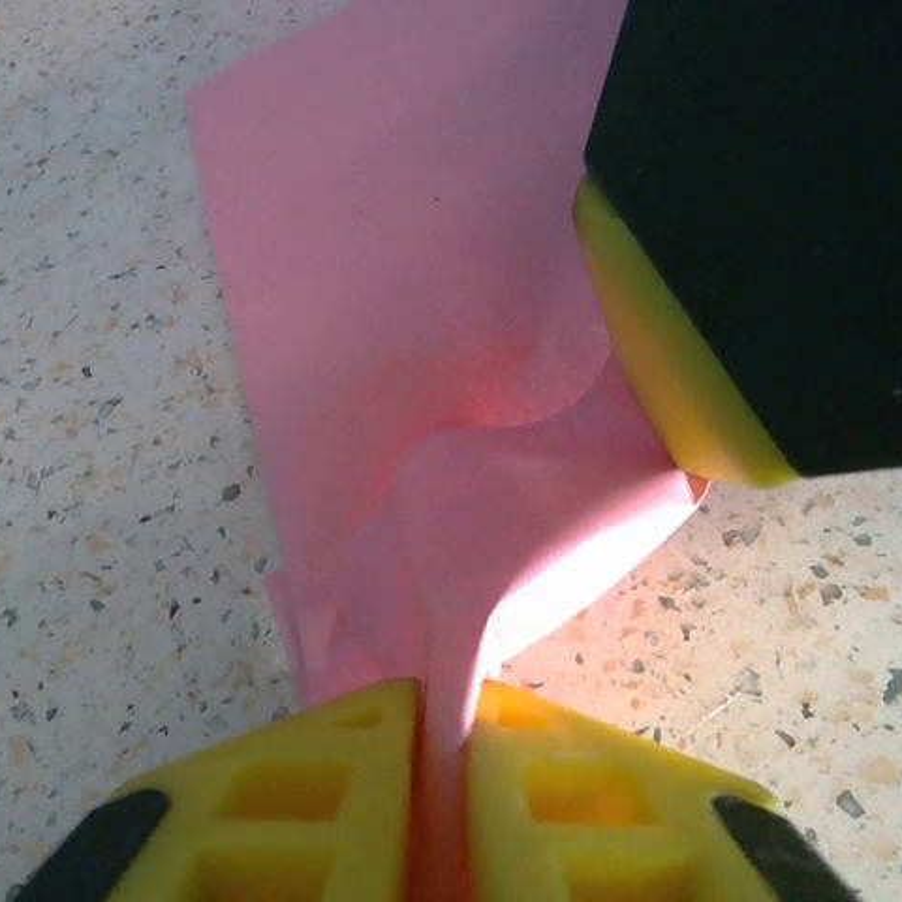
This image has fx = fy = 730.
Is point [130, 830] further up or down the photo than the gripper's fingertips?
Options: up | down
down
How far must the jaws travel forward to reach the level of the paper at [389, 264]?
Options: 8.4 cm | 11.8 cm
8.4 cm
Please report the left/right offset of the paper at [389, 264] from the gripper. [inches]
Left by 0.4 in
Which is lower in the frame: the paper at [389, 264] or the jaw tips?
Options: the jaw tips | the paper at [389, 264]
the jaw tips
